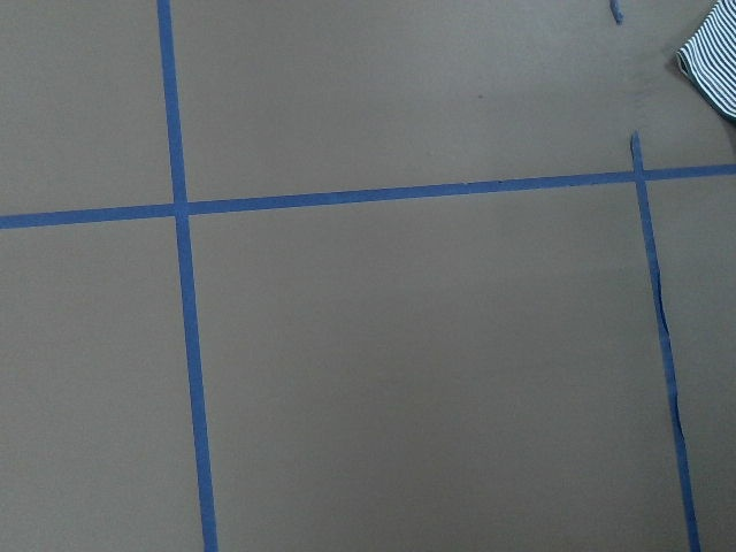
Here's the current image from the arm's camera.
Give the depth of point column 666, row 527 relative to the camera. Around 46.3 cm
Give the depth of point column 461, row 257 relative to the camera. Around 45.4 cm
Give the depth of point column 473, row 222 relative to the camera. Around 45.8 cm
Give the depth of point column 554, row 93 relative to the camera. Around 48.1 cm
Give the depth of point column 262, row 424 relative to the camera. Around 41.6 cm
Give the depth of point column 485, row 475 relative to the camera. Around 44.1 cm
